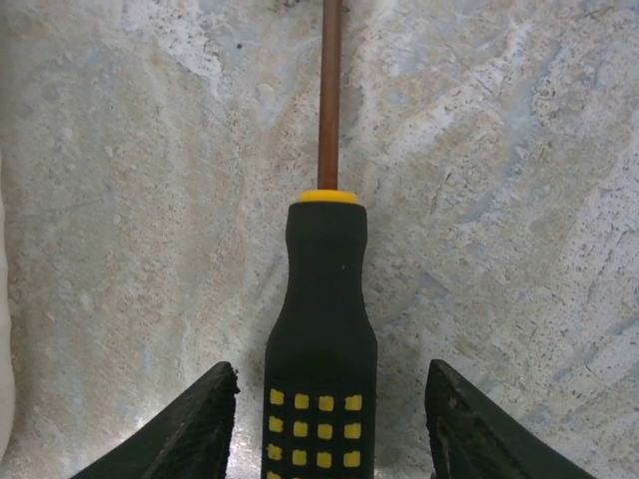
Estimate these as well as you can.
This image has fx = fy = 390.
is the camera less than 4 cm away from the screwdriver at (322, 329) no
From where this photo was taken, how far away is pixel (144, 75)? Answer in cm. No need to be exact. Close to 11 cm.
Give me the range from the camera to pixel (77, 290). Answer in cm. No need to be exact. Estimated at 11 cm.
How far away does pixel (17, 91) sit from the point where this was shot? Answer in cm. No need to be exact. Depth: 11 cm.
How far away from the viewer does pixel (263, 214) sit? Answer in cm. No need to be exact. 10 cm, roughly.
